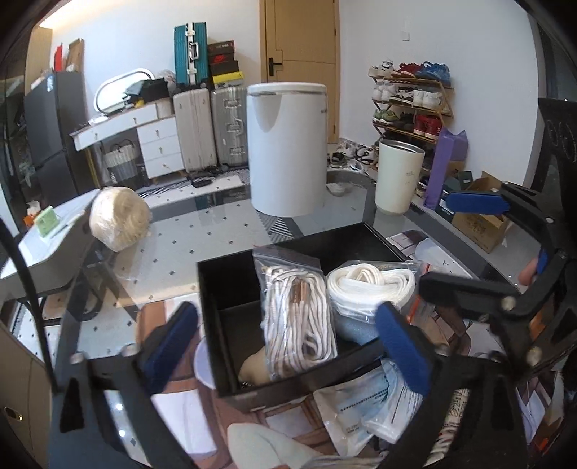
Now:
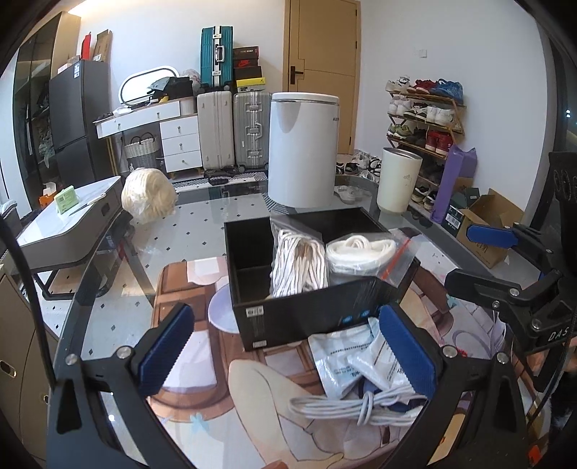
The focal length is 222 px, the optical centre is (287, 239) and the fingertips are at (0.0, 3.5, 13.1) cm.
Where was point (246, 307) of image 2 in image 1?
[236, 395]
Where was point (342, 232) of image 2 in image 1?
[343, 254]
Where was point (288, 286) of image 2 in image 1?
[285, 346]
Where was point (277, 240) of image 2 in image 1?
[266, 283]
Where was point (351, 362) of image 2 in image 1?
[366, 424]
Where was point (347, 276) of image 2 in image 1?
[357, 322]
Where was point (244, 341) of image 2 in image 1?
[239, 409]
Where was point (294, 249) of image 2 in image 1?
[288, 294]
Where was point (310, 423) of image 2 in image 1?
out of view
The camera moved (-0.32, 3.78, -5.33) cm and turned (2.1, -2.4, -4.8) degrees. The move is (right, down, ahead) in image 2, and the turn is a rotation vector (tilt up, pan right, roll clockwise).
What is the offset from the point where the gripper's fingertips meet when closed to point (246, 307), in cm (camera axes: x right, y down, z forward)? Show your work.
Same point in image 1: (236, 395)
Lens distortion: too large to triangulate
Estimated depth ≈ 14.8 cm
Right of the camera ≈ -2.9 cm
Down from the camera ≈ 4.7 cm
Offset = (right, down, depth) − fingertips = (-2.9, 4.7, 14.8) − (0.0, 3.5, 13.1) = (-2.9, 1.2, 1.7) cm
Between the fingers? maybe
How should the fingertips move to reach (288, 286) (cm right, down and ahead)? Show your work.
Same point in image 1: (285, 346)
Lens distortion: too large to triangulate
Estimated depth ≈ 19.2 cm
Right of the camera = (x − centre x) × depth / focal length = (288 − 287) × 19.2 / 222 = 0.1 cm
Down from the camera = (y − centre y) × depth / focal length = (286 − 239) × 19.2 / 222 = 4.1 cm
Offset = (right, down, depth) − fingertips = (0.1, 4.1, 19.2) − (0.0, 3.5, 13.1) = (0.1, 0.6, 6.1) cm
Between the fingers? no
